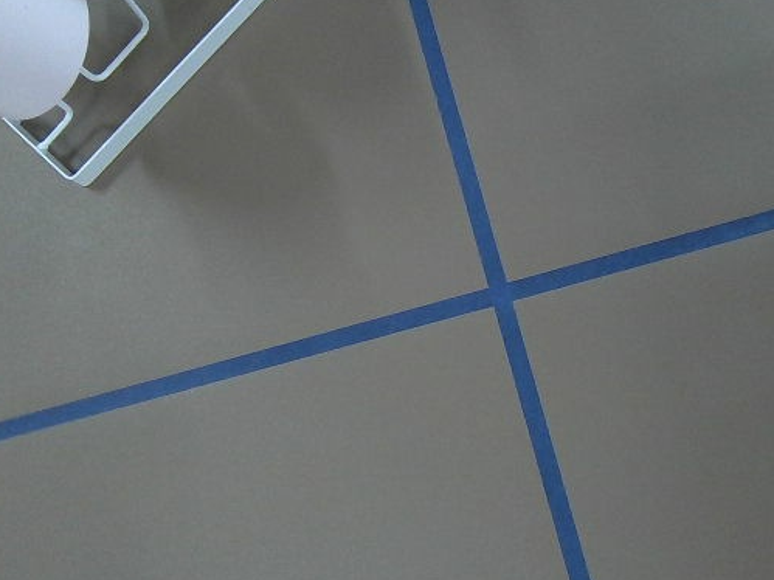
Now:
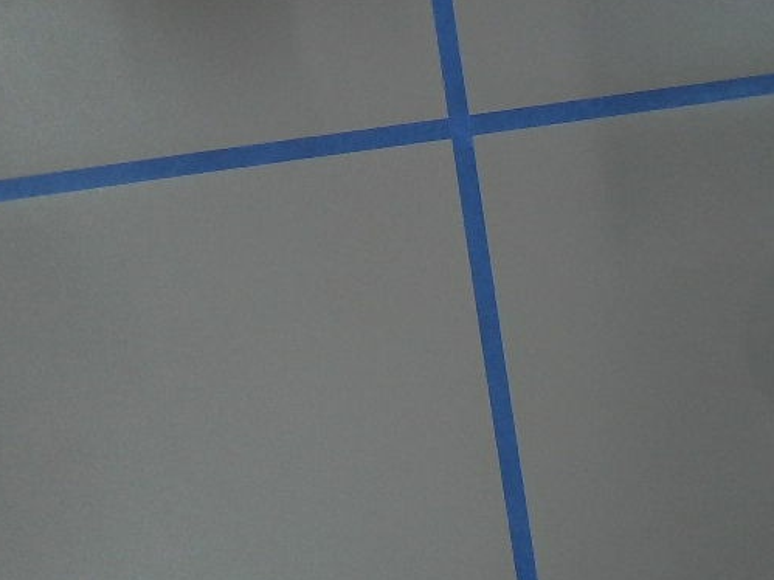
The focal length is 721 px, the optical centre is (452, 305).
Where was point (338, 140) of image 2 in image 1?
[392, 321]
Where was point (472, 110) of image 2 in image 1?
[509, 278]
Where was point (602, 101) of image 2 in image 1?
[629, 253]
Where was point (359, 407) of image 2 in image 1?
[436, 568]
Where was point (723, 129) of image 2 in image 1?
[751, 263]
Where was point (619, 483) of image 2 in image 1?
out of view
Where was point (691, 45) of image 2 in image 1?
[707, 190]
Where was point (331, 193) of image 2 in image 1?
[390, 369]
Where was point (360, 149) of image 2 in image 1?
[412, 326]
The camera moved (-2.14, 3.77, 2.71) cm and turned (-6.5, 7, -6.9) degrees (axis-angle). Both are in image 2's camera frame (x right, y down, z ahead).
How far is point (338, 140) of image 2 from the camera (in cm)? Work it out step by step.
Same point in image 1: (392, 321)
Lens distortion: small
With the camera's turn undone = (392, 321) rotated by (6.5, -7, 6.9) degrees = (305, 226)
Parallax in y = 226 - 140 = 86 px
Pixels from centre = 226 - 305 = -79 px
Depth = (focal length × move down - pixels from centre × move ahead) / parallax = (721 × 3.77 - (-79) × 2.71) / 86 = (2718.17 - (-214.09)) / 86 = 2932.26 / 86 = 34.1 cm
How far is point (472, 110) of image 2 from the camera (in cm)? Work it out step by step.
Same point in image 1: (509, 278)
Lens distortion: small
With the camera's turn undone = (509, 278) rotated by (6.5, -7, 6.9) degrees = (429, 197)
Parallax in y = 197 - 110 = 87 px
Pixels from centre = 197 - 305 = -108 px
Depth = (focal length × move down - pixels from centre × move ahead) / parallax = (721 × 3.77 - (-108) × 2.71) / 87 = (2718.17 - (-292.68)) / 87 = 3010.85 / 87 = 34.6 cm
